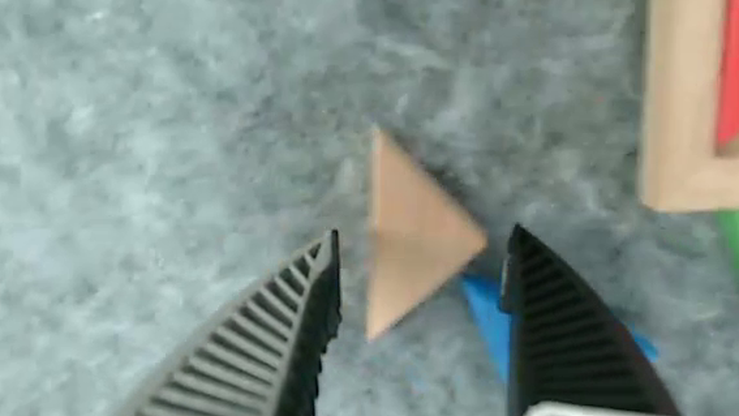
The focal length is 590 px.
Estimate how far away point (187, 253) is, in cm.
13.3
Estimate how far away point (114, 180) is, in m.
0.13
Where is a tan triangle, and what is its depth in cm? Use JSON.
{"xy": [408, 215], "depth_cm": 12.4}
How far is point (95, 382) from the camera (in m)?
0.14
